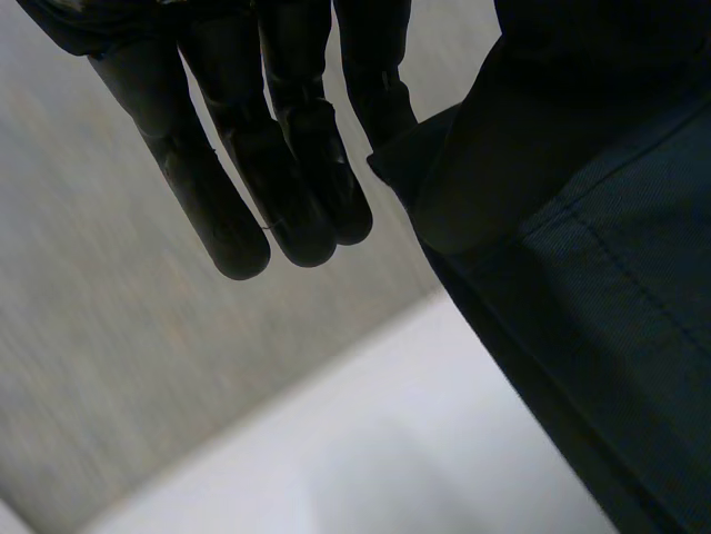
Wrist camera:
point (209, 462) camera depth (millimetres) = 529
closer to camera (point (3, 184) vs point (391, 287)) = point (3, 184)
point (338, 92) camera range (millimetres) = 552
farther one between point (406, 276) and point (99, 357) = point (406, 276)
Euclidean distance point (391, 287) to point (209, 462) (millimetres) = 320
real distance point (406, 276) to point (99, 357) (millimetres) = 398
